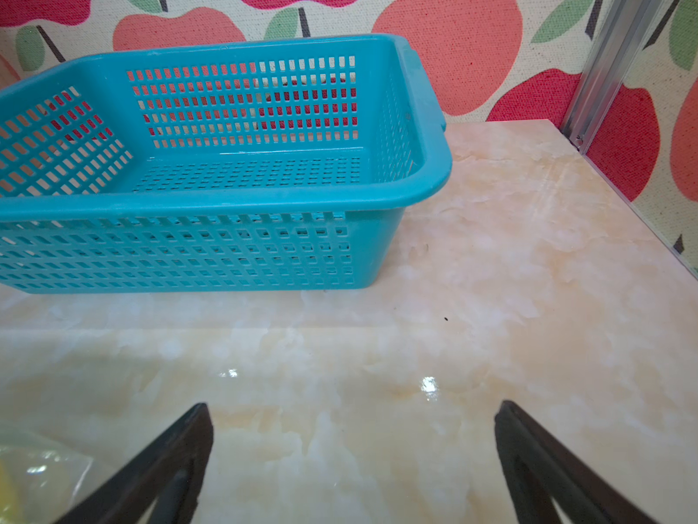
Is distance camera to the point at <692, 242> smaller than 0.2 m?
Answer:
No
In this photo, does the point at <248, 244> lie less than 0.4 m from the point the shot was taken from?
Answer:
Yes
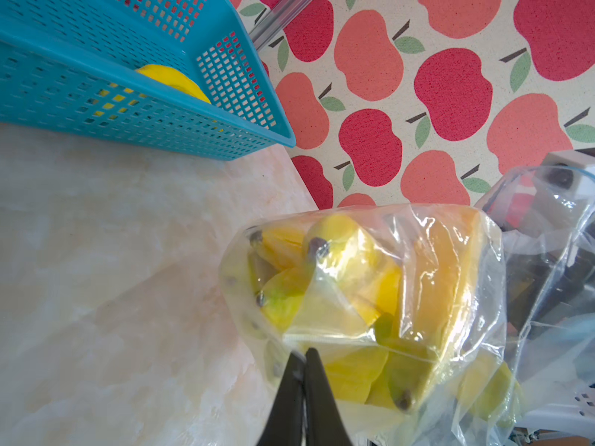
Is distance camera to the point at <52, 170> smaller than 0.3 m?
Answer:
Yes
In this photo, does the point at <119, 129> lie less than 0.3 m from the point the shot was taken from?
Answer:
Yes
